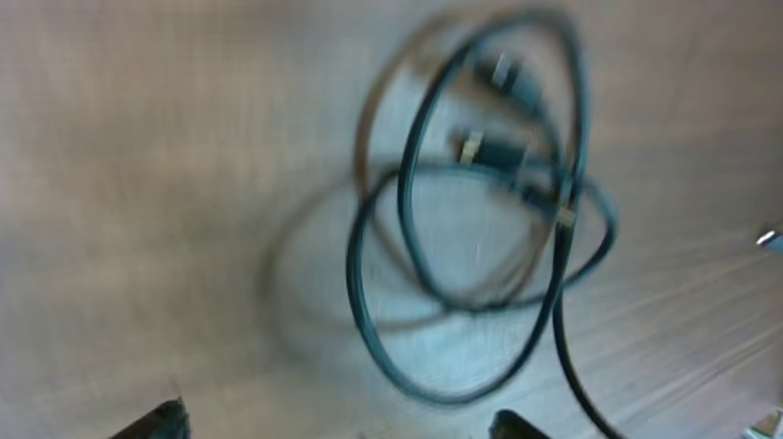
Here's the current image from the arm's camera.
Tell me the width of the small plug at 501,73 in the real world.
=> 1.7cm
What's the distance to the small plug at 501,73 from the camera position?
=> 21.2cm
